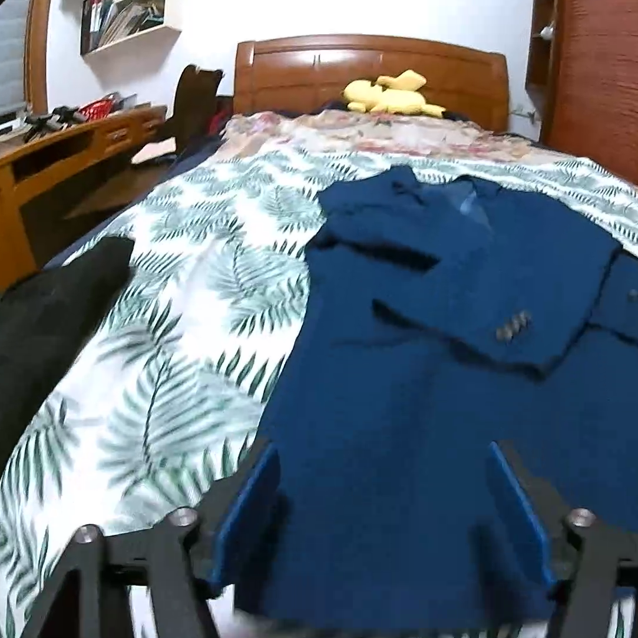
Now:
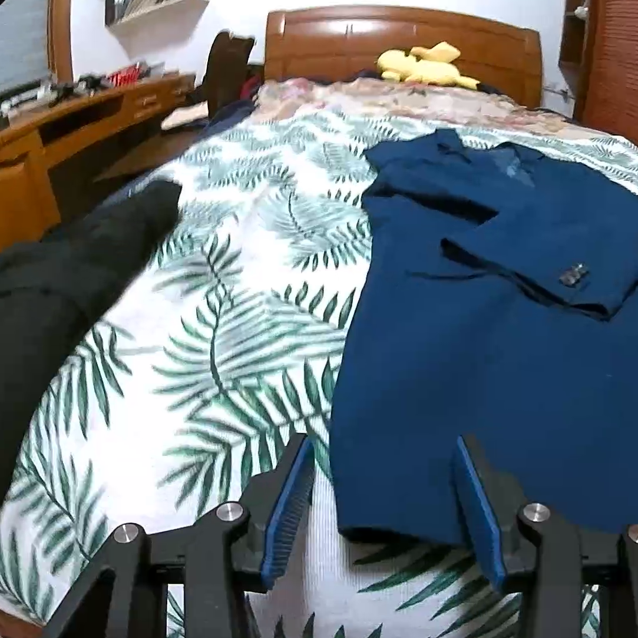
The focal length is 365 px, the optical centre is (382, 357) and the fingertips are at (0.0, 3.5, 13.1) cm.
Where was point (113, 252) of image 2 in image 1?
[64, 317]
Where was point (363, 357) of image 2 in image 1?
[280, 436]
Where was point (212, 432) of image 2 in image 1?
[141, 510]
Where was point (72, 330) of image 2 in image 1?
[29, 399]
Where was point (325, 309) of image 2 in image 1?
[252, 380]
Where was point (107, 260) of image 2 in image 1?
[58, 325]
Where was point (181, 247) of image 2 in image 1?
[130, 308]
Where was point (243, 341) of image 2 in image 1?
[174, 417]
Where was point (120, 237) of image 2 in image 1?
[70, 301]
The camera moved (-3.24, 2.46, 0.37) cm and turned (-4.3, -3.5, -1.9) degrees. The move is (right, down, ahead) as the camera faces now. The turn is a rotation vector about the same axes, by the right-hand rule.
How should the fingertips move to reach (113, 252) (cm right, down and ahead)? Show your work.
Same point in image 1: (64, 317)
Lens distortion: too large to triangulate
Depth by eye ≈ 21.8 cm
Right of the camera ≈ -20.9 cm
Down from the camera ≈ -8.2 cm
From the fingertips = (right, down, depth) - fingertips = (-20.9, -8.2, 21.8) - (0.0, 3.5, 13.1) = (-20.9, -11.7, 8.7) cm
Between the fingers? no
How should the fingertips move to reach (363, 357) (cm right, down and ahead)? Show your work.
Same point in image 1: (280, 436)
Lens distortion: too large to triangulate
Depth by eye ≈ 16.2 cm
Right of the camera = (x - centre x) * depth / focal length = (363 - 382) * 16.2 / 365 = -0.8 cm
Down from the camera = (y - centre y) * depth / focal length = (357 - 357) * 16.2 / 365 = 0.0 cm
From the fingertips = (right, down, depth) - fingertips = (-0.8, 0.0, 16.2) - (0.0, 3.5, 13.1) = (-0.8, -3.5, 3.1) cm
Between the fingers? no
